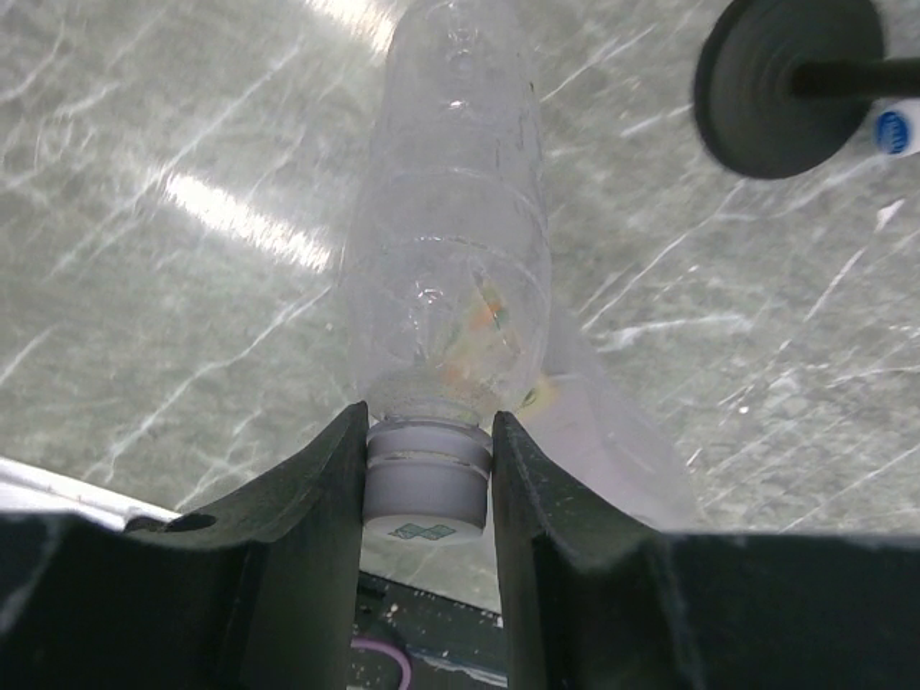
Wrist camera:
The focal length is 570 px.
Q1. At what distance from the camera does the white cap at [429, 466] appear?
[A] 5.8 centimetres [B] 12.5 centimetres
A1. [B]

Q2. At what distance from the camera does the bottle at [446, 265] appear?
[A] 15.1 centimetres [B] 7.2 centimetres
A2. [A]

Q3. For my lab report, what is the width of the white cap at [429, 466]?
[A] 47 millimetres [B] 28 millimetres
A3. [B]

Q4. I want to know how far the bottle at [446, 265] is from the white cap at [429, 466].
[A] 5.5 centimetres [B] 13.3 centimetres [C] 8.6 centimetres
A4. [A]

